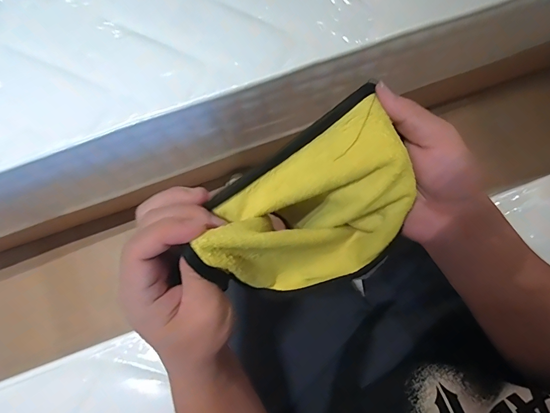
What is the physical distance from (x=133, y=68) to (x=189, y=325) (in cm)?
51.2

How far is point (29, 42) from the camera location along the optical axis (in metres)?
0.625

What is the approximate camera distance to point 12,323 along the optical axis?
1191mm

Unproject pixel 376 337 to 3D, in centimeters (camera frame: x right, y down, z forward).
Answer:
(12.2, 15.7, 40.9)

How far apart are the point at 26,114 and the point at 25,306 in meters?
0.851

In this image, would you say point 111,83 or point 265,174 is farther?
point 111,83

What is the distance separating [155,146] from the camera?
681mm

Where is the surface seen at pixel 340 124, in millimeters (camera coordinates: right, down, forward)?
(44, -54, 229)

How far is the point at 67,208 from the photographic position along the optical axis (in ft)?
2.695

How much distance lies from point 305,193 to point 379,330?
0.842 ft

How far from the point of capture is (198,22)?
0.602m

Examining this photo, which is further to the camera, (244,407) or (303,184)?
(244,407)

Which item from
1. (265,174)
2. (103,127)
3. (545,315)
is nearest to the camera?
(265,174)

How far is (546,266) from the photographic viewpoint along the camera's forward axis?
0.285 m

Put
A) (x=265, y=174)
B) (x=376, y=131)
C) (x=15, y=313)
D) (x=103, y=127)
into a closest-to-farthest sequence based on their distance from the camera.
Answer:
(x=376, y=131)
(x=265, y=174)
(x=103, y=127)
(x=15, y=313)

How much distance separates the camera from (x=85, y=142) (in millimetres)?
602

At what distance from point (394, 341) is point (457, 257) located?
0.178 meters

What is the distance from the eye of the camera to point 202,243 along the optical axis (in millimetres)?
210

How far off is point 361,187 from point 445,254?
99mm

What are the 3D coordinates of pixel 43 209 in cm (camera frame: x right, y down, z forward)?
(-48.0, 0.7, 78.4)

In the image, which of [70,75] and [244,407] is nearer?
[244,407]

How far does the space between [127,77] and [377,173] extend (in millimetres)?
523

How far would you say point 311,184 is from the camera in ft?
0.781
